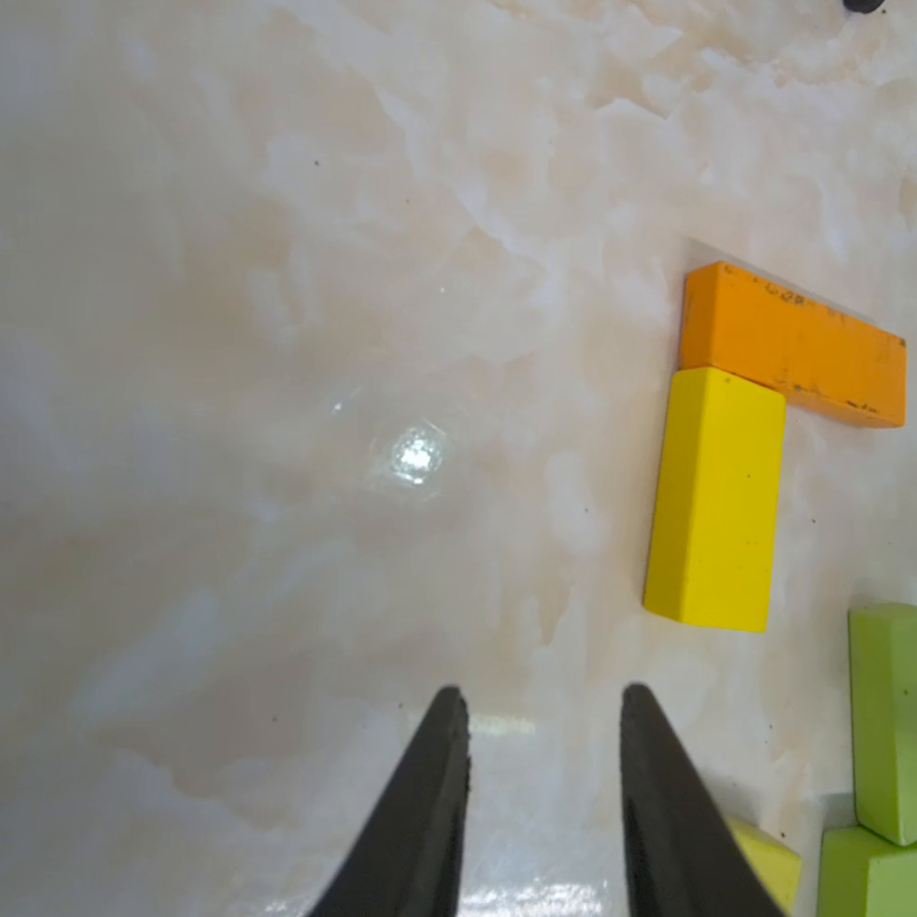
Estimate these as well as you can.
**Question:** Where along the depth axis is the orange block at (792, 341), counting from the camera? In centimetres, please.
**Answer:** approximately 17.1 centimetres

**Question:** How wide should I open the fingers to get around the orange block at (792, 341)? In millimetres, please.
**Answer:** approximately 30 millimetres

